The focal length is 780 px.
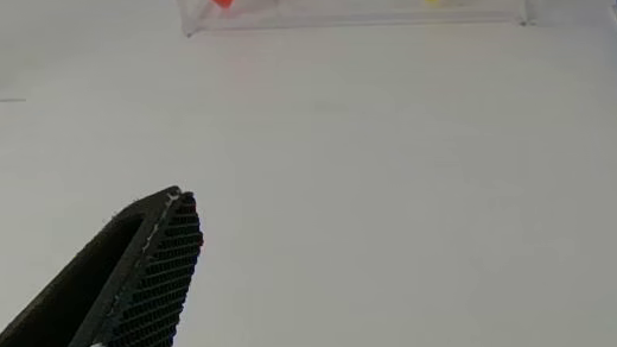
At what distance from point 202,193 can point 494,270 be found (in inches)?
5.99

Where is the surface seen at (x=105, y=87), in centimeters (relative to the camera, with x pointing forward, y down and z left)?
(50.3, -5.1, 12.1)

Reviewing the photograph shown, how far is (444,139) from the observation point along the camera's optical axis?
16.00 inches

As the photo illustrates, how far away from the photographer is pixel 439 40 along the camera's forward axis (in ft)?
1.67

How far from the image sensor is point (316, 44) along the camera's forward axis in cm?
52.4

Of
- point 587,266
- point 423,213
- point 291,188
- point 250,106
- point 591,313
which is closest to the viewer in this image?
point 591,313

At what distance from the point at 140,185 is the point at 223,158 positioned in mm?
44

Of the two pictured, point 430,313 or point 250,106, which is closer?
point 430,313

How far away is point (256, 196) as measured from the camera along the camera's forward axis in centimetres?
38.3

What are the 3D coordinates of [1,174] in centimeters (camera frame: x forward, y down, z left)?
(43.1, 0.2, 15.6)

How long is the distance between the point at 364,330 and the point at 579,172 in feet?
0.47

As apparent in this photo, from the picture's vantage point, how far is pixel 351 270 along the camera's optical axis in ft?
1.08

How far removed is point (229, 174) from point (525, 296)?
17.0cm

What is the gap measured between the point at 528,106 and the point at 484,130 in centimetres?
3.6

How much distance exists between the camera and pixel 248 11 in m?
0.56

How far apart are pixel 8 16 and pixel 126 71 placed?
155 mm

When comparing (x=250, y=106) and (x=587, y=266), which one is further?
(x=250, y=106)

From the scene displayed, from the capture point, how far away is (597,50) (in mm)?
471

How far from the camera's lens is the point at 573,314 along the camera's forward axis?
0.945ft

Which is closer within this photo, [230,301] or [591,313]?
[591,313]

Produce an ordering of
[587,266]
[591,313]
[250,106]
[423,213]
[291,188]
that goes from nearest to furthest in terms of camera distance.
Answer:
[591,313] → [587,266] → [423,213] → [291,188] → [250,106]

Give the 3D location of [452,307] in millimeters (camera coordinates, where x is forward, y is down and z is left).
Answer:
(301, 53, -58)

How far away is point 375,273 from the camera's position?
0.32 m
